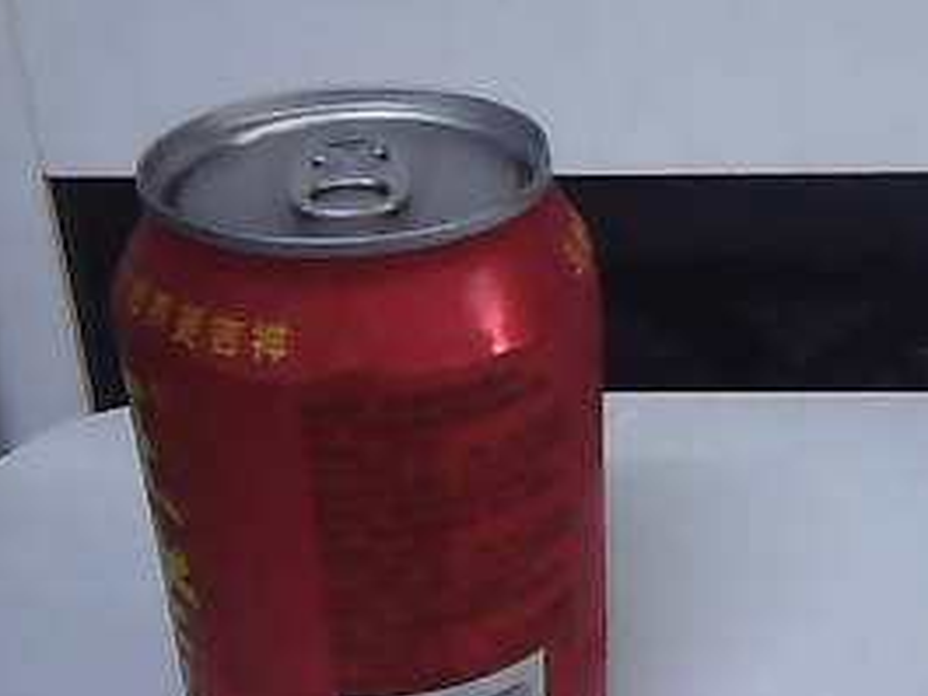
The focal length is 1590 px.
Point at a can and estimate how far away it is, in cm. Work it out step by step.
Pixel: (365, 505)
Opposite edges: (150, 506), (605, 493)
Size in the image = √((605 − 150)² + (506 − 493)²) = 455 px
True size ≈ 6.3 cm
Depth = focal length × true size ÷ size in the image = 1590 × 6.3 ÷ 455 = 22.0 cm
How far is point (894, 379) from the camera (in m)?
0.440
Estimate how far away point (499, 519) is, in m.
0.212
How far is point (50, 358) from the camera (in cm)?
41.8
